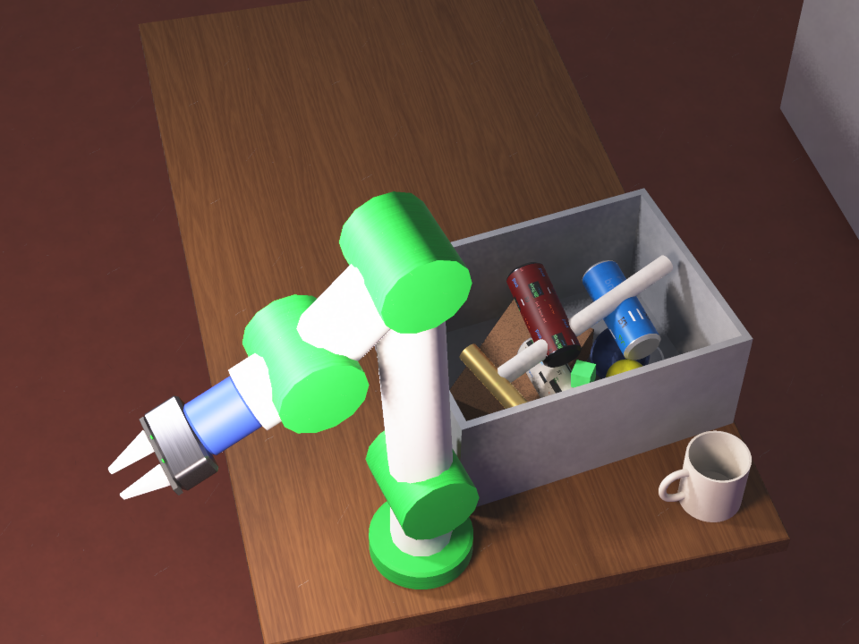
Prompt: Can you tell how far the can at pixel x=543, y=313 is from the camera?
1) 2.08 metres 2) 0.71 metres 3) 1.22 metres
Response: 1

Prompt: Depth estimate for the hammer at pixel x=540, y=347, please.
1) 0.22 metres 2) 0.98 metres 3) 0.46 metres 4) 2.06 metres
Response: 4

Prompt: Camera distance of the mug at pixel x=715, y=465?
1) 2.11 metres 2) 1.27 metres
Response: 1

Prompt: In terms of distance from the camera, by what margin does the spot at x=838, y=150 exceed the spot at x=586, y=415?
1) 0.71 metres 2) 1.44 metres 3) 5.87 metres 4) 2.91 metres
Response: 2

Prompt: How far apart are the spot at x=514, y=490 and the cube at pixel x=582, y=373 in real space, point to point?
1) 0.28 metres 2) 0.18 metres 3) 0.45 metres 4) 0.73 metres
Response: 2

